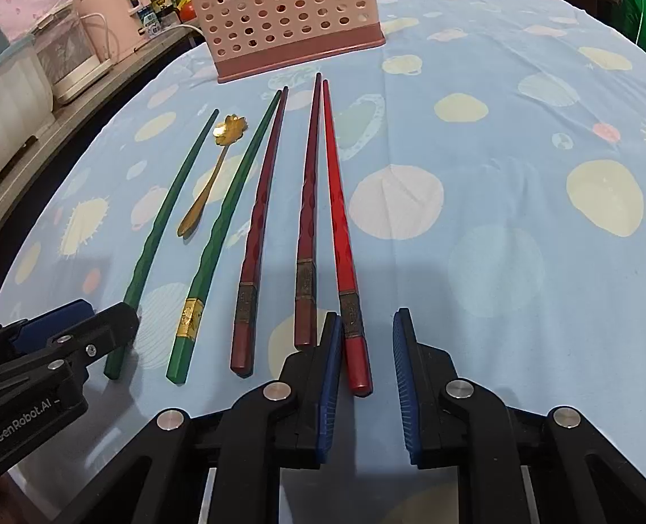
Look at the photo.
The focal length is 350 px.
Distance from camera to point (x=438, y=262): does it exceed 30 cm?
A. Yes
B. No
B
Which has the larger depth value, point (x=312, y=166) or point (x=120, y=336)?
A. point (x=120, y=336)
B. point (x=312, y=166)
B
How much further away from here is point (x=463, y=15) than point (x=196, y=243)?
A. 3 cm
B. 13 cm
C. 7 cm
B
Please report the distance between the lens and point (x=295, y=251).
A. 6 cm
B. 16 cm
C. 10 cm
B
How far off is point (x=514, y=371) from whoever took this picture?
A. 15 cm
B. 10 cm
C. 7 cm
B
